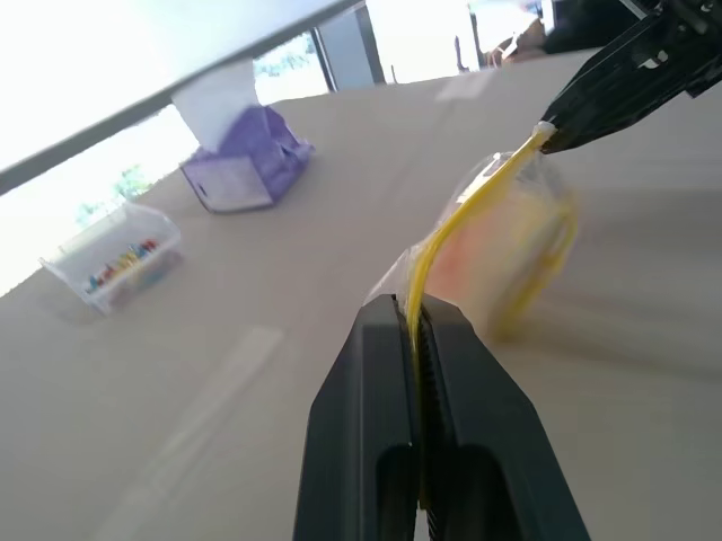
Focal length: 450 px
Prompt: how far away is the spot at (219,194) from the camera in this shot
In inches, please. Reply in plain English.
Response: The camera sees the spot at (219,194) at a depth of 18.8 inches.

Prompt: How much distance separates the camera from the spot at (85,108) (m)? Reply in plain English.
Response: The estimated depth of the spot at (85,108) from the camera is 0.710 metres.

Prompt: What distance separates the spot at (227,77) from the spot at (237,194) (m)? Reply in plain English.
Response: The direct distance between the spot at (227,77) and the spot at (237,194) works out to 0.121 metres.

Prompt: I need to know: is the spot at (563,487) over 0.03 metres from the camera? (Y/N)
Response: Y.

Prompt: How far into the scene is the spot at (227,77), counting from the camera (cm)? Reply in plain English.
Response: The z-distance from the camera to the spot at (227,77) is 45.8 centimetres.

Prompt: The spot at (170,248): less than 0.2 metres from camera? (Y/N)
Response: N.

